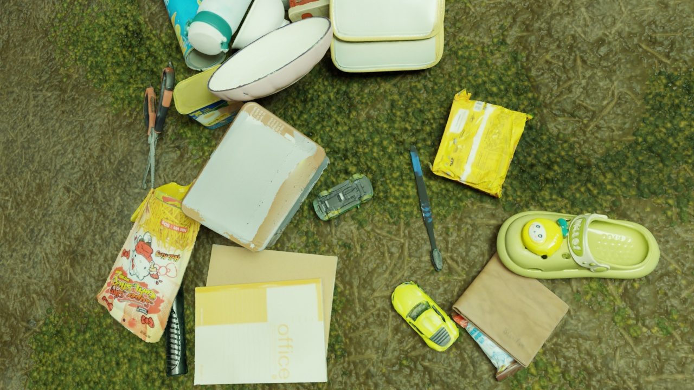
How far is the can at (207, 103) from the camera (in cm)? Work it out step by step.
Edges: (189, 77), (221, 126)
Real size parallel to the image plane ≈ 9.3 cm
Apparent size = √((221 − 189)² + (126 − 77)²) = 59 px
Focal length ≈ 500 px
Depth = focal length × real size / apparent size = 500 × 9.3 / 59 = 78.8 cm
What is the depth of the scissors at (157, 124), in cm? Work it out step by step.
Edges: (163, 69), (142, 188)
Real size parallel to the image plane ≈ 19.8 cm
Apparent size = √((163 − 142)² + (188 − 69)²) = 121 px
Depth = focal length × real size / apparent size = 500 × 19.8 / 121 = 81.8 cm
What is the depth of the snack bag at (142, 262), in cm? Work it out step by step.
Edges: (178, 185), (126, 328)
Real size parallel to the image plane ≈ 23.0 cm
Apparent size = √((178 − 126)² + (328 − 185)²) = 152 px
Depth = focal length × real size / apparent size = 500 × 23.0 / 152 = 75.7 cm
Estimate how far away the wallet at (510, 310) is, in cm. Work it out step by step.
Edges: (475, 277), (548, 337)
Real size parallel to the image plane ≈ 12.1 cm
Apparent size = √((548 − 475)² + (337 − 277)²) = 94 px
Depth = focal length × real size / apparent size = 500 × 12.1 / 94 = 64.4 cm
